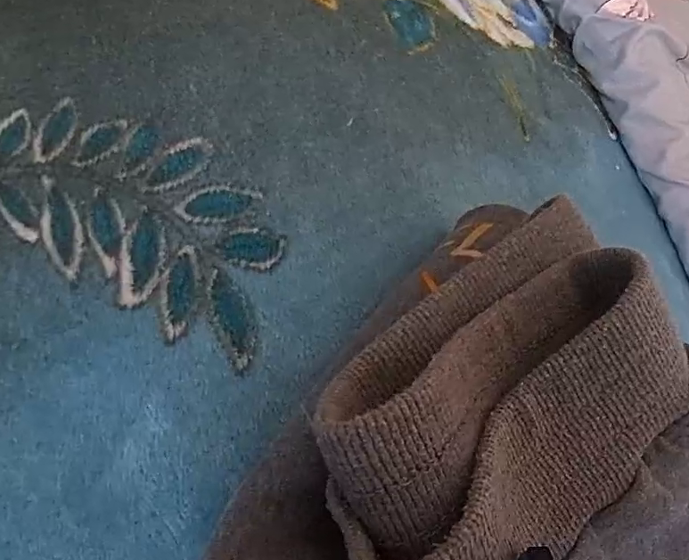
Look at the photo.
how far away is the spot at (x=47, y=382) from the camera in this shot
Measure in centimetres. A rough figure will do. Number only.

11

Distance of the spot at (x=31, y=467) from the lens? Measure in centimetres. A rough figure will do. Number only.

10

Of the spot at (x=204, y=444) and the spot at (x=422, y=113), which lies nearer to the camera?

spot at (x=204, y=444)

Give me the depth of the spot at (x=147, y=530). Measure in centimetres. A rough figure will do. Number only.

11

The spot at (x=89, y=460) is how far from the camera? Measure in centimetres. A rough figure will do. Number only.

11

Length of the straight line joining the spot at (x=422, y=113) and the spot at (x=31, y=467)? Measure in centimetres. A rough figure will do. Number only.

21

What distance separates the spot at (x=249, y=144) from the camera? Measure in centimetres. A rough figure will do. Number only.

18

